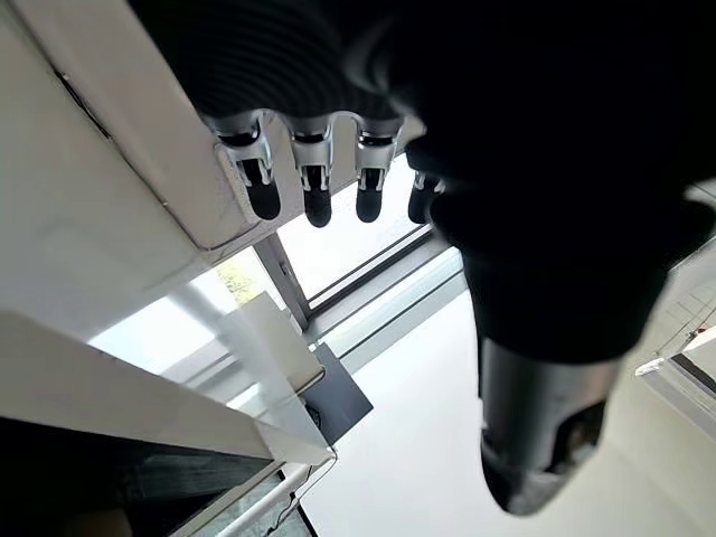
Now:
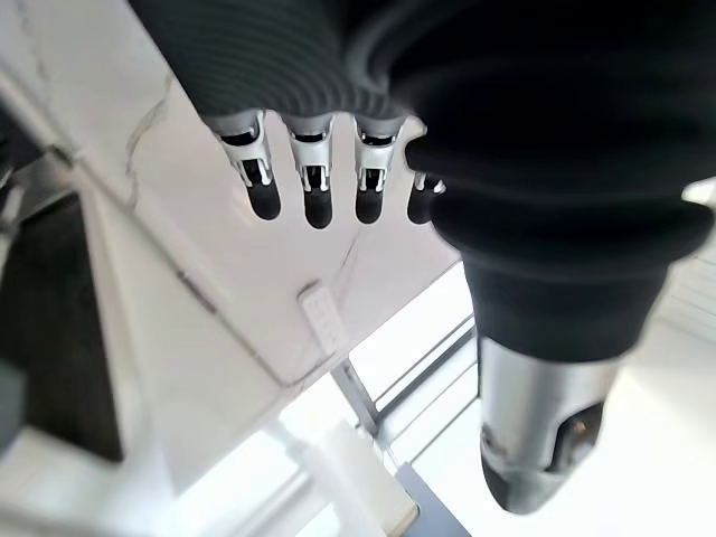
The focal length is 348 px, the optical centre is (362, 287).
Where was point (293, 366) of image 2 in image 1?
[211, 229]
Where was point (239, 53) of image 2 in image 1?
on the gripper
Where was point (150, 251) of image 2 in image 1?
[19, 36]
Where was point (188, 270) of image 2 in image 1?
[70, 74]
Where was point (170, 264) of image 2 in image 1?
[46, 61]
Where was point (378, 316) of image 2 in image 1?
hidden
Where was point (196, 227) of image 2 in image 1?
[78, 17]
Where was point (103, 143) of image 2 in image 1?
out of view
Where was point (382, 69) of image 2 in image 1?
on the gripper
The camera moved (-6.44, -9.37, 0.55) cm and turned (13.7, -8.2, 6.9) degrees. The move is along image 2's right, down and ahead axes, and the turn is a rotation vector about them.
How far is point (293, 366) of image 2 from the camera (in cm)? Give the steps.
Same point in image 1: (211, 229)
Lens distortion: small
Without the rotation = (211, 229) rotated by (-13.7, 8.2, -6.9) degrees = (267, 328)
Shift in y = 328 - 366 = -38 px
Pixels from centre = 328 - 287 = 41 px
Depth = (focal length * move down - pixels from centre * move ahead) / shift = (348 * (-9.37) - 41 * 0.55) / (-38) = (-3260.76 - 22.55) / (-38) = -3283.31 / (-38) = 86.4 cm
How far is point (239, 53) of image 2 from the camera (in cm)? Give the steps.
Same point in image 1: it moves with the camera, so can't triangulate
Estimated depth ~ 6.8 cm
